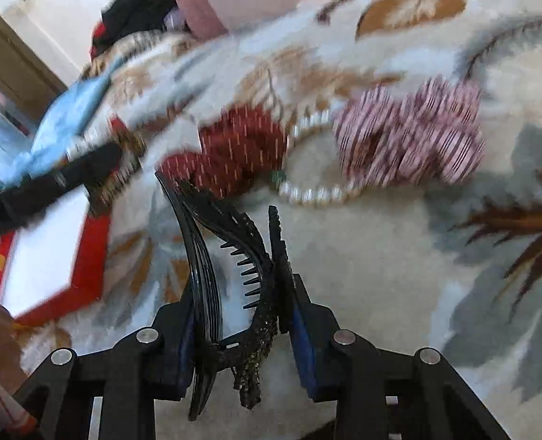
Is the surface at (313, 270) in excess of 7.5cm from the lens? Yes
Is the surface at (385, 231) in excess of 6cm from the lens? Yes
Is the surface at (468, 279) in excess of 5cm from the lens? Yes
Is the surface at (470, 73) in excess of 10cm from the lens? Yes
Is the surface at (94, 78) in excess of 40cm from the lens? Yes
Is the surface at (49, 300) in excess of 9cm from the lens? Yes
